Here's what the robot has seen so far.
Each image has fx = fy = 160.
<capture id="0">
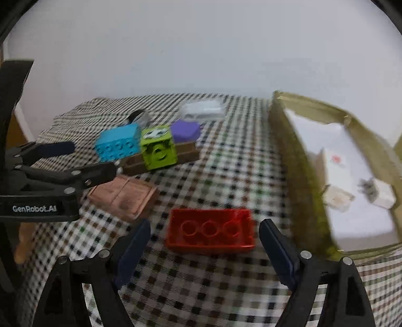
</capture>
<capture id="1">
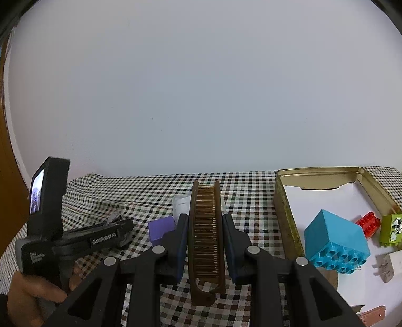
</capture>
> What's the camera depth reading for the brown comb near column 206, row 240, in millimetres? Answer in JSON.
{"estimate_mm": 101}
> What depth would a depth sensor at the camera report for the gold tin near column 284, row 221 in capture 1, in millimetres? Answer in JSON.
{"estimate_mm": 161}
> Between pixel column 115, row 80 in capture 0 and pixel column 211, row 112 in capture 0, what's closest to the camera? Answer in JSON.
{"estimate": "pixel column 211, row 112 in capture 0"}
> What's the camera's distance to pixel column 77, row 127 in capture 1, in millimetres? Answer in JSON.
{"estimate_mm": 382}
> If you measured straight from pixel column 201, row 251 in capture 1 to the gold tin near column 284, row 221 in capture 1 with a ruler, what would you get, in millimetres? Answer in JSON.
{"estimate_mm": 116}
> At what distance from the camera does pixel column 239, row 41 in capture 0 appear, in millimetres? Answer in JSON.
{"estimate_mm": 266}
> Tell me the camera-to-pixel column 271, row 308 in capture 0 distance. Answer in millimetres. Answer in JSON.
{"estimate_mm": 70}
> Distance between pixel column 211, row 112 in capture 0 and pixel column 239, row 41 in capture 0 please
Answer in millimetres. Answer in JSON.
{"estimate_mm": 186}
